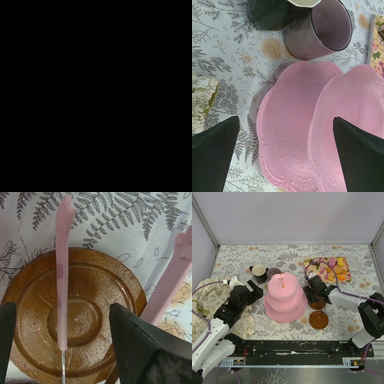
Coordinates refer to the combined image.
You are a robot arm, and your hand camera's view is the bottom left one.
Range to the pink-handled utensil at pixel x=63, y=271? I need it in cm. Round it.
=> 15 cm.
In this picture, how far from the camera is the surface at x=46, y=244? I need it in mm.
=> 160 mm.
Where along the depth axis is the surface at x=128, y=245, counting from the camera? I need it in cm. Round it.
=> 17 cm.
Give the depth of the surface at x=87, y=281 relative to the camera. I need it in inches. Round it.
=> 6 in.
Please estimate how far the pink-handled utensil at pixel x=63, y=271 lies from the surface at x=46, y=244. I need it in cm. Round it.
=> 3 cm.
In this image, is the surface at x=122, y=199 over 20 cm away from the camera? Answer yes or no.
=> No.
